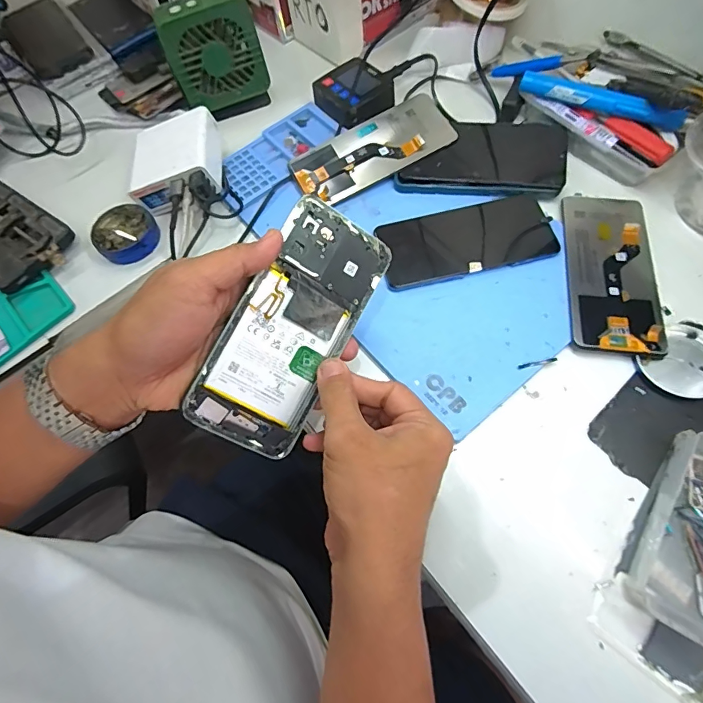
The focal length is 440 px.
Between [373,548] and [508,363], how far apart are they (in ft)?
0.658

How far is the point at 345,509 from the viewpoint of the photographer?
237 millimetres

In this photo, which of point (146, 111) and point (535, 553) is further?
point (146, 111)

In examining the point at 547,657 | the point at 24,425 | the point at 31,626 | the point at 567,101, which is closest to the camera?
the point at 31,626

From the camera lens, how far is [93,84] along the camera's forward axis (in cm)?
55.9

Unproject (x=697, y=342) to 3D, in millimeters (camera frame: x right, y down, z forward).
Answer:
(282, -7, 363)

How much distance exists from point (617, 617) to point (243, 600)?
26.5 cm

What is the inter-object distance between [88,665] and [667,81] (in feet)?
2.127

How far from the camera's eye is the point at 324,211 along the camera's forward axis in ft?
0.956

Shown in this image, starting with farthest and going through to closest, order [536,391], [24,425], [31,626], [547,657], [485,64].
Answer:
[485,64]
[536,391]
[547,657]
[24,425]
[31,626]

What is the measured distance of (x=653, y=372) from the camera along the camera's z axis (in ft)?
1.178

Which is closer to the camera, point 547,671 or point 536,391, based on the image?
point 547,671

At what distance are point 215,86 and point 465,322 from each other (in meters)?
0.375

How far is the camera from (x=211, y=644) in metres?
0.296

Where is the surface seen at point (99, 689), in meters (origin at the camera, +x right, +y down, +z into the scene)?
(-0.133, 0.178, 0.234)

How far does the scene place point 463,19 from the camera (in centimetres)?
47.8

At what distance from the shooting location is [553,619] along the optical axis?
11.77 inches

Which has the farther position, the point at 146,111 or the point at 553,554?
the point at 146,111

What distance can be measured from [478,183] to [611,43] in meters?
0.208

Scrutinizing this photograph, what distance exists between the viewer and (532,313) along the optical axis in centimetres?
38.1

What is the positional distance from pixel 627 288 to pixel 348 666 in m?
0.357

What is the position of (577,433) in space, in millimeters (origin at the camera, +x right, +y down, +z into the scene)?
(177, 64, 347)

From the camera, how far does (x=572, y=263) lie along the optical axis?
0.398m
